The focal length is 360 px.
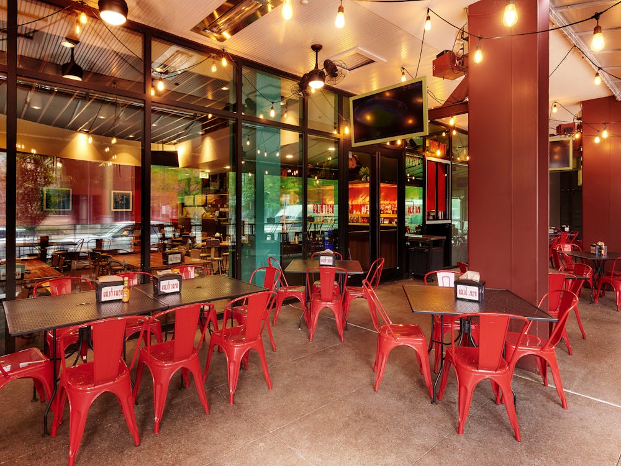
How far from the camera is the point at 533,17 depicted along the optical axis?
3690 millimetres

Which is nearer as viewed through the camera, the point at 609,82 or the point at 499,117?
the point at 499,117

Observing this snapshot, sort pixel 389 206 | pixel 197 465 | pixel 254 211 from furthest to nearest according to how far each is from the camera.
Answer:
1. pixel 389 206
2. pixel 254 211
3. pixel 197 465

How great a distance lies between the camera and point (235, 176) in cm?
583

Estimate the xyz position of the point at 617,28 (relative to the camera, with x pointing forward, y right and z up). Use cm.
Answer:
(509, 434, 288)

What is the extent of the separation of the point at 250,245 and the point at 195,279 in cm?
208

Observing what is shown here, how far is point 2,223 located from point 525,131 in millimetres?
5646

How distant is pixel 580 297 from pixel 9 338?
894 centimetres

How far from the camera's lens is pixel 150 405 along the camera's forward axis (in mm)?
3086

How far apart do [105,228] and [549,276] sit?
589 cm

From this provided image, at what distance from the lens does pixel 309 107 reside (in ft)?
22.2

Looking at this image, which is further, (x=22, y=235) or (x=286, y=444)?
(x=22, y=235)

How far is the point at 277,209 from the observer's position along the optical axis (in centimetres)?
648

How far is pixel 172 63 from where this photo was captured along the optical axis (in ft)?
16.8

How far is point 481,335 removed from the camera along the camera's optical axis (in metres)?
2.57

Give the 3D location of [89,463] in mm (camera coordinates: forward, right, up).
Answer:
(2358, -1437, -1495)

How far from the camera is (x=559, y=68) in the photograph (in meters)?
6.18

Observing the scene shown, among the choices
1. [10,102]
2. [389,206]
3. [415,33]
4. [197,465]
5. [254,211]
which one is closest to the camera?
[197,465]

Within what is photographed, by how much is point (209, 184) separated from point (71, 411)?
423 centimetres

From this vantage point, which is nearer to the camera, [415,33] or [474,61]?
[474,61]

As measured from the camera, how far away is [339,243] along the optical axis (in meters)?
7.34

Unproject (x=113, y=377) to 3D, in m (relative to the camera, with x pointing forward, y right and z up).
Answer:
(2.48, -1.34, -0.99)

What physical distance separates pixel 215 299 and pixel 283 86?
458 centimetres
